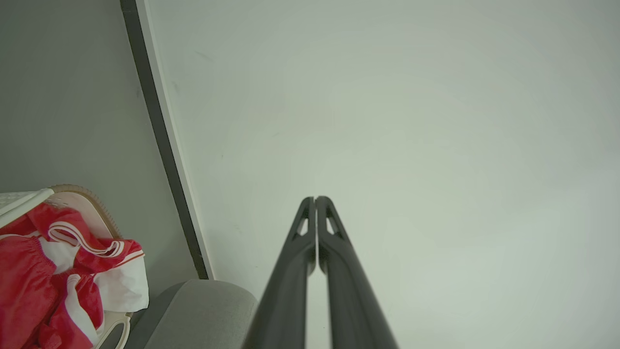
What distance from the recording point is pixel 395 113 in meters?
0.670

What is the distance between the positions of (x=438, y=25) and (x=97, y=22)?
0.794m

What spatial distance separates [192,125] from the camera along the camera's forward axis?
2.299ft

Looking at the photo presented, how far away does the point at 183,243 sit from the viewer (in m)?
0.884

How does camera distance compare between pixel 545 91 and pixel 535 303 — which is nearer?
pixel 545 91

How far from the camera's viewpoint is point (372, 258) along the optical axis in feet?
3.019

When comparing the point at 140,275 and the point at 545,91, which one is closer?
the point at 140,275

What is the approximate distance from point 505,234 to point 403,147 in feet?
1.727

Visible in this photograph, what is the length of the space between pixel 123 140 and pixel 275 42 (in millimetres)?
466

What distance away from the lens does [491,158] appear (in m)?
0.717

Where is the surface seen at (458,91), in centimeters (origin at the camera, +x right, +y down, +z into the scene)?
(39.6, -24.9, 63.7)

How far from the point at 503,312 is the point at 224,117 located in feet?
4.593

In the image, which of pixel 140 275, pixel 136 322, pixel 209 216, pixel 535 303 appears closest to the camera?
pixel 140 275

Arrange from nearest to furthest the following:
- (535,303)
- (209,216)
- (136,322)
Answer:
(136,322), (209,216), (535,303)

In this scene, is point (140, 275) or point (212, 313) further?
point (212, 313)

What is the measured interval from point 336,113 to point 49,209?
625 mm

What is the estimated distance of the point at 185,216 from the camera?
0.842 meters

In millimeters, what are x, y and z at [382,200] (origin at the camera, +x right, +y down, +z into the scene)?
(237, 57, 802)

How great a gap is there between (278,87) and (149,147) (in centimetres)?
42.2

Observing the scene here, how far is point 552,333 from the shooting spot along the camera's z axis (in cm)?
109.9

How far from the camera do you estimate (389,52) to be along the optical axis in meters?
0.600

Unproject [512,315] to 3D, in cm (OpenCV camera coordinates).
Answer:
(90.8, 60.1, 104.5)

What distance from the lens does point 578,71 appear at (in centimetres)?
59.4
